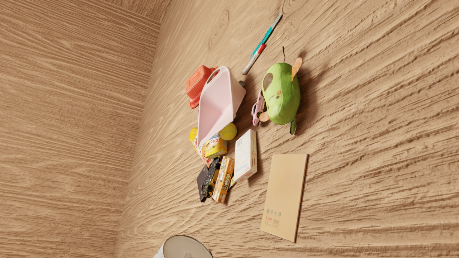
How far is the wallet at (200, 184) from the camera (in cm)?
130.5
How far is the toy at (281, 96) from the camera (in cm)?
89.3
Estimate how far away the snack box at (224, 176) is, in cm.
113.5
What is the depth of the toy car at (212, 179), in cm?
121.5
